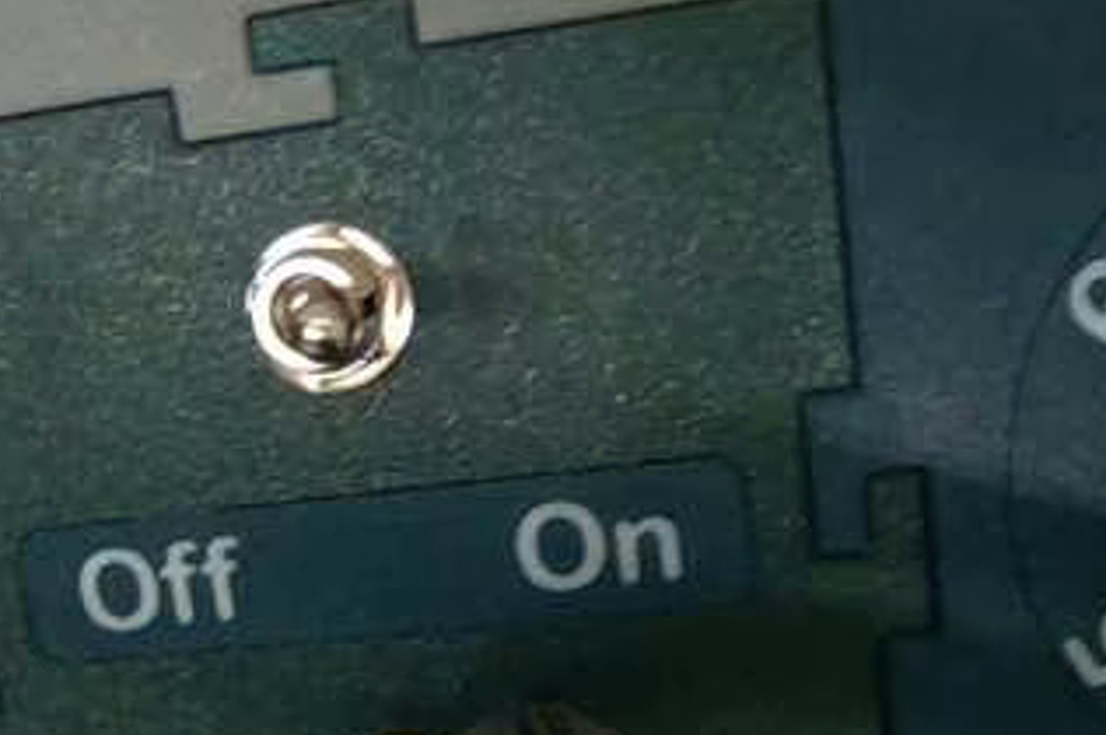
Q: After a pan to centre the top toggle switch that stops halfway, on which side of centre does the top toggle switch remain, left or right?
A: left
Q: Which way should I slide the crop box to centre the top toggle switch, right or left?
A: left
